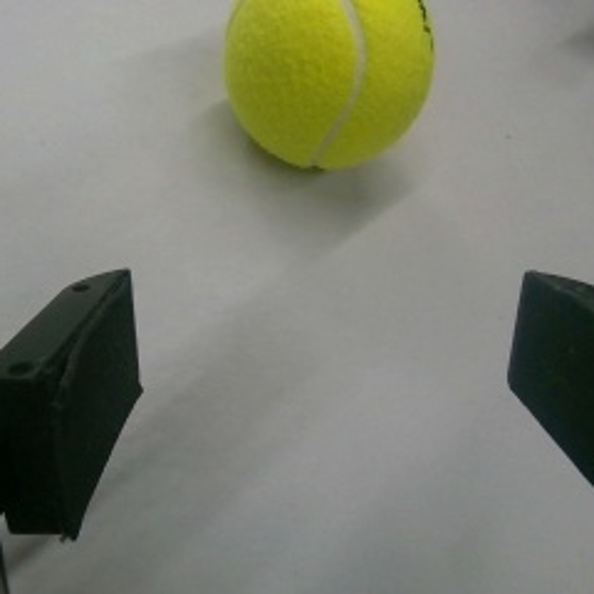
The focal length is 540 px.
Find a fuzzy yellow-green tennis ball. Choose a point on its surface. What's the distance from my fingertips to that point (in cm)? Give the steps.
Where the fingertips would meet: pixel (317, 306), depth ≈ 11.2 cm
Fuzzy yellow-green tennis ball: pixel (330, 58), depth ≈ 14.4 cm
Forward = object depth - fingertip depth = 14.4 - 11.2 = 3.2 cm
Right of the fingertips ≈ 0.6 cm
Down from the fingertips ≈ -6.6 cm
Total distance = √(forward² + right² + down²) = √(3.2² + 0.6² + (-6.6)²) = 7.4 cm
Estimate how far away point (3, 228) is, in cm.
15.3
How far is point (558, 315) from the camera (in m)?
0.09
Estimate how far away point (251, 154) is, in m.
0.19
